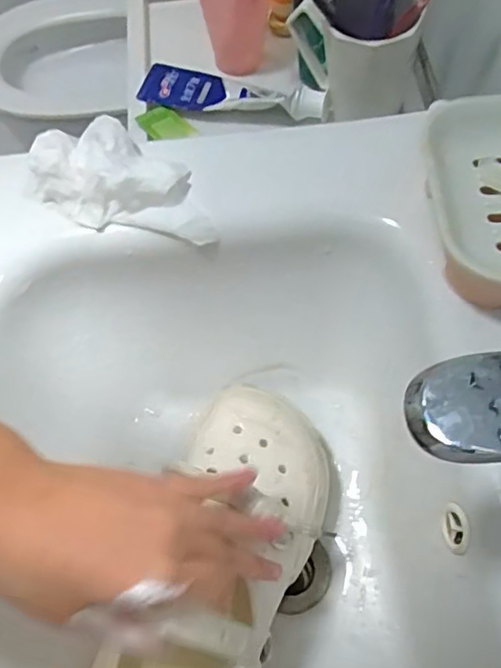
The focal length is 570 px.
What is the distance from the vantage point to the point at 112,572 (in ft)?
0.759

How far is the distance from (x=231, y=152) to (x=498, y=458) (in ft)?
1.088

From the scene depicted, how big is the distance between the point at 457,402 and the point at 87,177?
1.021ft

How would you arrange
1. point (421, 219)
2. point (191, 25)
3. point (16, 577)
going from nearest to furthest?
point (16, 577) < point (421, 219) < point (191, 25)

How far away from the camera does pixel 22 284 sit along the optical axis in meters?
0.423

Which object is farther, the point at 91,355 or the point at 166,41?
the point at 166,41

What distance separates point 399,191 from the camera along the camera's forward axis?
396 mm

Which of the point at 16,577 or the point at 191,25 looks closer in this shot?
the point at 16,577

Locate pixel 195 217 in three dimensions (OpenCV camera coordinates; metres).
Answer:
(-0.038, -0.081, 0.415)

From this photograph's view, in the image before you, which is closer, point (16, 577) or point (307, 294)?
point (16, 577)

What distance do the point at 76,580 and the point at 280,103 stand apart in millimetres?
491

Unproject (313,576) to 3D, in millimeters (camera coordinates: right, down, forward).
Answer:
(47, 181, 410)

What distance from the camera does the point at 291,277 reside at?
44.7 cm

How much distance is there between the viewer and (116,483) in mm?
262

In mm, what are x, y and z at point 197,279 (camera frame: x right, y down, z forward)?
(-41, -42, 450)

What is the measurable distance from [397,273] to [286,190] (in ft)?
0.332

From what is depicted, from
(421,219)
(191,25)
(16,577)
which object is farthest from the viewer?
(191,25)

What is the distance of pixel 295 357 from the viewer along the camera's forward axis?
47.2 cm

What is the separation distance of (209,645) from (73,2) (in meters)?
1.389

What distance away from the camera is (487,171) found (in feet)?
1.251

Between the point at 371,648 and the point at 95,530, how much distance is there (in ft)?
0.788

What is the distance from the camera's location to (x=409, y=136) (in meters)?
0.399

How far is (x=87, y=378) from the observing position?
450mm
